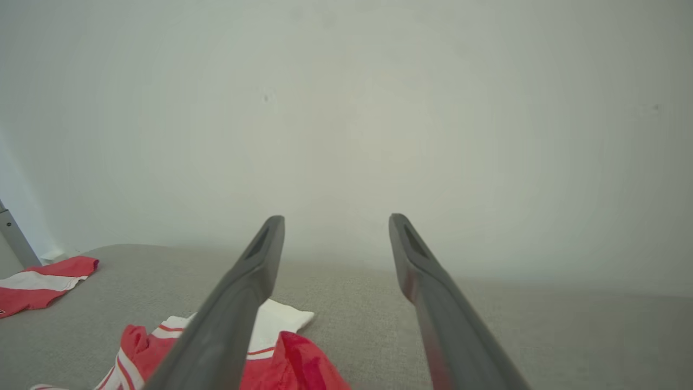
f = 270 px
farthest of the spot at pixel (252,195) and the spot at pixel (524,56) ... The spot at pixel (252,195).
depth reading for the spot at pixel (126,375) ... 22.3 centimetres.
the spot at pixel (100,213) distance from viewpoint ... 73.6 centimetres.
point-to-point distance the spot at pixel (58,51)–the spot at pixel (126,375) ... 76.4 centimetres.
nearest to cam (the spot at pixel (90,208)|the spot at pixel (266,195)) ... The spot at pixel (266,195).
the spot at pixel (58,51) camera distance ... 55.2 centimetres.
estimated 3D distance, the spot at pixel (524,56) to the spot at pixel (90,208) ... 108.2 centimetres.
